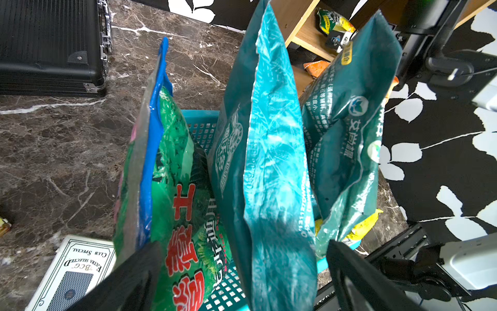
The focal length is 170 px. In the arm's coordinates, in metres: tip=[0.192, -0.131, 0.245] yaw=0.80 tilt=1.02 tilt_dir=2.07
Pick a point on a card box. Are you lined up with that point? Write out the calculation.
Card box: at (70, 272)
Where the gripper would land if lowered straight down: (244, 249)
Offset right in the picture ≈ -0.127 m
Offset up in the picture ≈ -0.024 m
Picture right, in the arm's axes = (cos(yaw), sin(yaw)) = (cos(0.80), sin(0.80)) = (0.697, 0.717)
Picture up, in the arm's axes = (-sin(yaw), cos(yaw)) = (-0.717, 0.697)
Move = offset right × picture right + offset up × picture up = -0.127 × (0.697, 0.717) + (-0.024) × (-0.717, 0.697) = (-0.071, -0.108) m
Target = tip + move = (0.192, -0.131) + (-0.071, -0.108) = (0.121, -0.239) m
Distance to move = √((-0.071)² + (-0.108)²) = 0.129 m
Lined up (within 0.02 m)? 0.129 ≥ 0.02, so no
